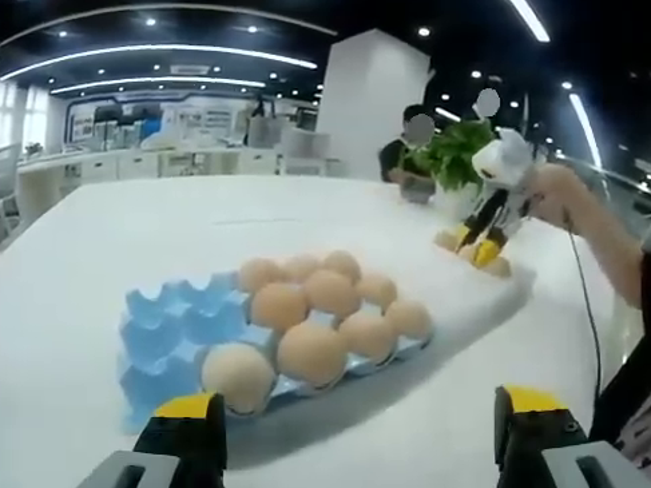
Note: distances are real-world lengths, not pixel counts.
I'm wondering how far the spot at pixel (x=246, y=51) is from the spot at pixel (x=538, y=403). Around 5.136 metres
Which has the lower depth value, the spot at pixel (x=246, y=51) or the spot at pixel (x=262, y=328)? The spot at pixel (x=262, y=328)
The spot at pixel (x=266, y=153) is less than 3.8 metres from camera, true? Yes
does the spot at pixel (x=151, y=92) sit closer to the lens than the spot at pixel (x=233, y=443) does No
